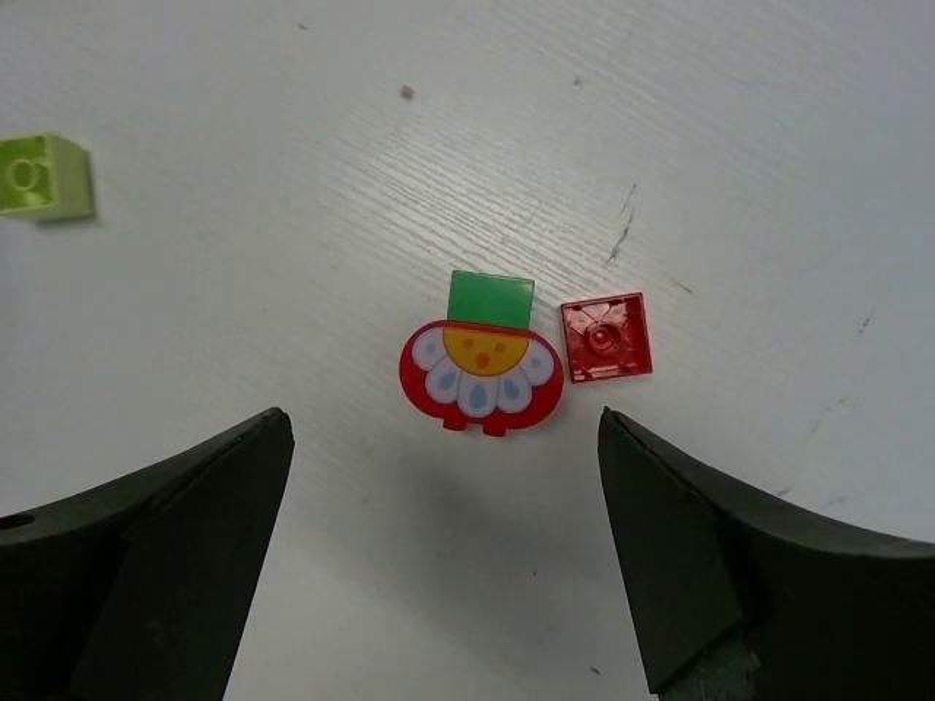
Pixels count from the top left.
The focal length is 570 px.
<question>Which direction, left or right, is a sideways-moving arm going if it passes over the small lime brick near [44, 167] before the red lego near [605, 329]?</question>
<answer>right</answer>
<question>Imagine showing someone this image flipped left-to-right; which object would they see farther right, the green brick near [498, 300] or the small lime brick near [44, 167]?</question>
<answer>the small lime brick</answer>
